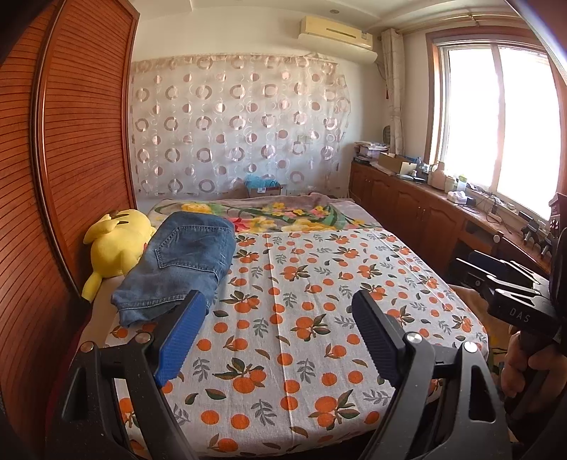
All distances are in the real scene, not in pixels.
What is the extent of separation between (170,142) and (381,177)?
201.7 centimetres

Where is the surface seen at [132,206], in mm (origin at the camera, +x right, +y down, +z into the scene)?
(-864, -188, 1079)

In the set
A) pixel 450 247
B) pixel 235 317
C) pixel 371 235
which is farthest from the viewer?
pixel 450 247

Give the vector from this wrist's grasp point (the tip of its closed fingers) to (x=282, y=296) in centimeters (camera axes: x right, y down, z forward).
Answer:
(0.8, 6.6, 23.4)

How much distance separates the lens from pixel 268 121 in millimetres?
1899

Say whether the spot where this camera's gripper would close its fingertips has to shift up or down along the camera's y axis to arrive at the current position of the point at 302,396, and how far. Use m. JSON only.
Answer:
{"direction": "down", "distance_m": 0.151}

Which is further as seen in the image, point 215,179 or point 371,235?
point 215,179

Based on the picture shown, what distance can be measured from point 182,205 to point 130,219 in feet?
1.74

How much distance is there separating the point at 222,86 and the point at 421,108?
1.93 metres

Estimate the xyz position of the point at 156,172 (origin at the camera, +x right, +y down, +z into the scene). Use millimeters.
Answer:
(-1206, -644, 1859)

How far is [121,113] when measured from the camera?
81.1cm

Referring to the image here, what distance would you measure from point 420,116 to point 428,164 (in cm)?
50.4

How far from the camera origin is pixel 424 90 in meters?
1.39

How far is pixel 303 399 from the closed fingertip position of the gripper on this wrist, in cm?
17.2

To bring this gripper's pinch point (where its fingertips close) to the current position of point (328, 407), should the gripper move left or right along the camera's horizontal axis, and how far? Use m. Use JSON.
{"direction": "right", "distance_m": 0.059}

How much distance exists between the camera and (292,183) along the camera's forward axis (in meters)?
2.23

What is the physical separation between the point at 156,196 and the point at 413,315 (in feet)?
7.51

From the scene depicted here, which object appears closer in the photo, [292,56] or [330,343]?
[330,343]

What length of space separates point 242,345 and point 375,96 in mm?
2694

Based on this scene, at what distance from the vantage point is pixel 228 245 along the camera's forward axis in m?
0.43

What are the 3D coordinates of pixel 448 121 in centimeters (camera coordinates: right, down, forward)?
(157.1, -107.8, 133.7)

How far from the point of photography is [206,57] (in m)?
1.45

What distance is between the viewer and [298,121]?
1948mm

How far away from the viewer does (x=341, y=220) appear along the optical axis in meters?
1.32

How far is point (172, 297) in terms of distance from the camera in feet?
0.88

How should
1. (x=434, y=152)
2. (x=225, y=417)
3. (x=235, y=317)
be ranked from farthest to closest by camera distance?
(x=434, y=152) → (x=235, y=317) → (x=225, y=417)

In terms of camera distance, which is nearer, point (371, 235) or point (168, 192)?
point (371, 235)
